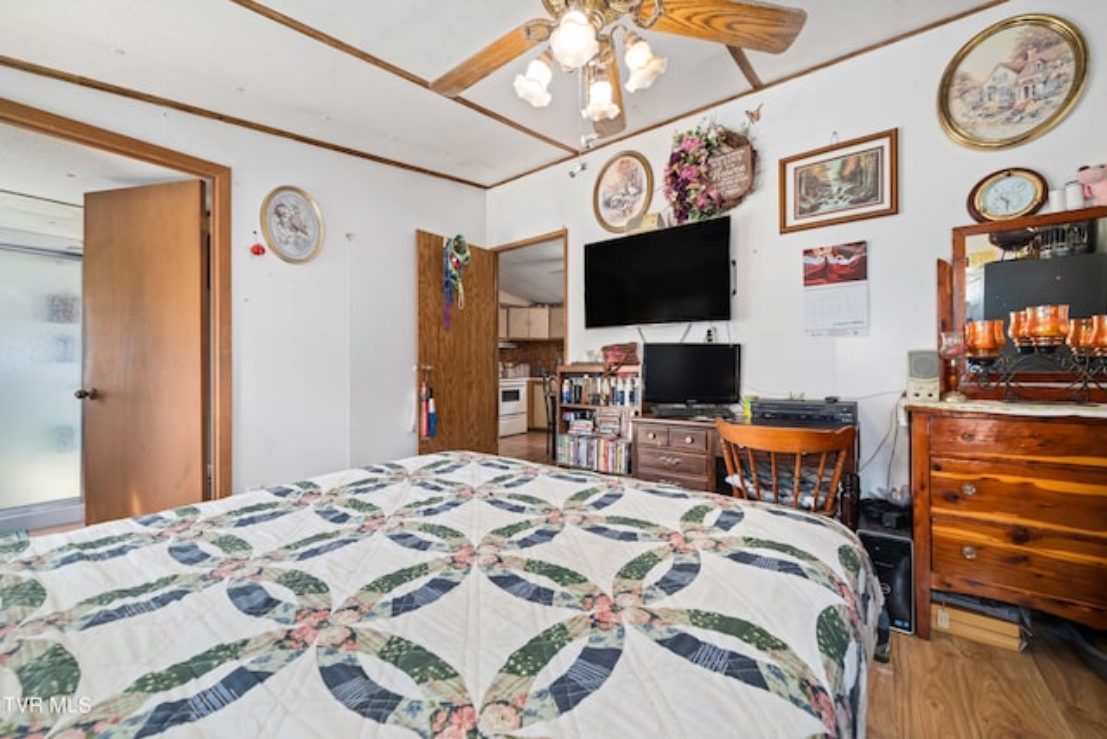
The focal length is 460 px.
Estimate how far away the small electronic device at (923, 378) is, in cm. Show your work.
Edges: (923, 349), (923, 401)
Physical span ~ 23.0 cm
Span in the image = 401 - 349 = 52 px
Distance = focal length * physical span / span in the image = 460 * 23.0 / 52 = 203.5 cm
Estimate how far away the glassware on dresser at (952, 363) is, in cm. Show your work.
Edges: (951, 331), (953, 402)
Physical span ~ 31.1 cm
Span in the image = sqrt((953 - 951)**2 + (402 - 331)**2) = 71 px
Distance = focal length * physical span / span in the image = 460 * 31.1 / 71 = 201.5 cm
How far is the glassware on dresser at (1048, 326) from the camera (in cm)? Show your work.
Edges: (1026, 322), (1070, 322)
Physical span ~ 17.0 cm
Span in the image = 1070 - 1026 = 44 px
Distance = focal length * physical span / span in the image = 460 * 17.0 / 44 = 177.7 cm
